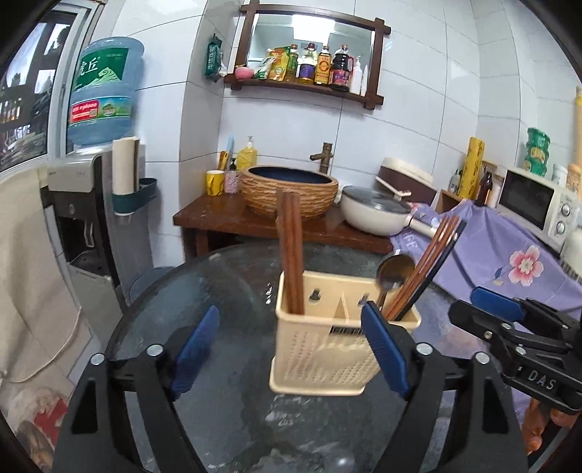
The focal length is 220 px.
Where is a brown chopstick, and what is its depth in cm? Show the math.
Location: (290, 230)
Edges: (280, 252), (302, 250)
Apparent span = sqrt((302 - 280)^2 + (252 - 250)^2) = 22 px
Physical span ≈ 2.1 cm
Distance from the camera = focal length * physical span / apparent span = 220 * 2.1 / 22 = 21.0 cm
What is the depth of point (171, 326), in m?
0.316
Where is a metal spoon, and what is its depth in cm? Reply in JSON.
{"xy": [397, 266], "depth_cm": 21.9}
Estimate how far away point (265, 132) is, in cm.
100.1
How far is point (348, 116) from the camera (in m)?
0.950
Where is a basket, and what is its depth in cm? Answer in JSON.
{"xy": [324, 355], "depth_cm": 20.4}
